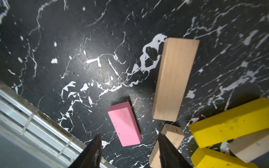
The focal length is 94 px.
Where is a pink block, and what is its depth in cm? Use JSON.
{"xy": [124, 123], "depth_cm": 12.8}
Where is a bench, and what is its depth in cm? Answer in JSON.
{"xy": [72, 43], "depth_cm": 11.4}
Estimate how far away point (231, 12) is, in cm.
9.1
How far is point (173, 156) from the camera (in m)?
0.065
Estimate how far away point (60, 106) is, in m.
0.146
